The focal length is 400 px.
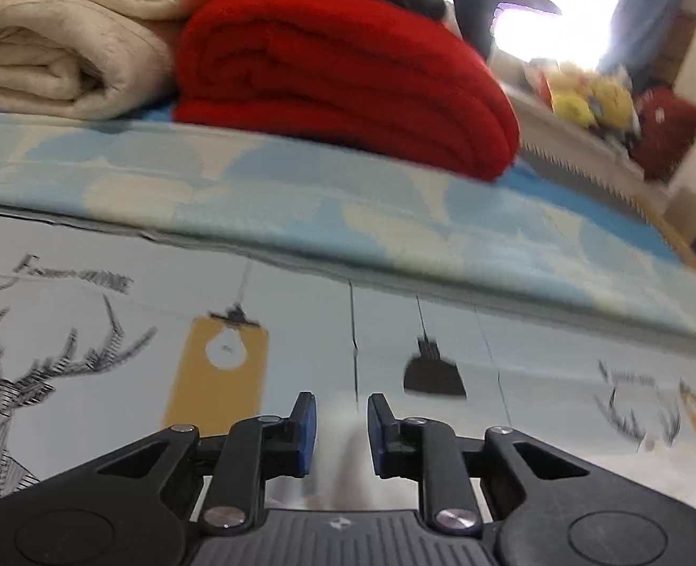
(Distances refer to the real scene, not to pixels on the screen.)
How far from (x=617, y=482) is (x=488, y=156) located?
0.628 metres

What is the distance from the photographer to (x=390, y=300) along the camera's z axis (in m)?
0.377

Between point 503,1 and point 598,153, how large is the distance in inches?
28.98

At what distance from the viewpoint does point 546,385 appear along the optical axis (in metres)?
0.348

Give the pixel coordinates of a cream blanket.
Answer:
(51, 42)

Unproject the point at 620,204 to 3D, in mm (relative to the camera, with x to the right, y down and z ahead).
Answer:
(875, -264, 1033)

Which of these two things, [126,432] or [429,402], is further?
[429,402]

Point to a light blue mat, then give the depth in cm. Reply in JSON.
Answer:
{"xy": [301, 206], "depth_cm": 43.5}

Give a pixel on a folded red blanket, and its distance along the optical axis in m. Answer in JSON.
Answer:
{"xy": [343, 74], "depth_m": 0.508}

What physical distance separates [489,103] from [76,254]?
0.580 meters

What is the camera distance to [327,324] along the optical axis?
330 mm

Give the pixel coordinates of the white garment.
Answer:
(672, 488)

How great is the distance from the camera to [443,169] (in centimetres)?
62.9

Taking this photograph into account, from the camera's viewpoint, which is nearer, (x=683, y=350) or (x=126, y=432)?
(x=126, y=432)

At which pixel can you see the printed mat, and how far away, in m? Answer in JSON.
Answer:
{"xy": [89, 366], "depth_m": 0.230}

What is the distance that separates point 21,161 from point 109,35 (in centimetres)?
21.8

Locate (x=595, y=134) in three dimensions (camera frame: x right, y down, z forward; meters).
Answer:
(0.849, -0.522, 1.099)

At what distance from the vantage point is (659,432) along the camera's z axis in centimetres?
33.5

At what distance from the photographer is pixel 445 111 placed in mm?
553

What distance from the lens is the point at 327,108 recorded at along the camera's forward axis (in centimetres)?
56.2

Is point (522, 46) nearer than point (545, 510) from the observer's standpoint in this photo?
No

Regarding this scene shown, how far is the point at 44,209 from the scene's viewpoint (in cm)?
32.7
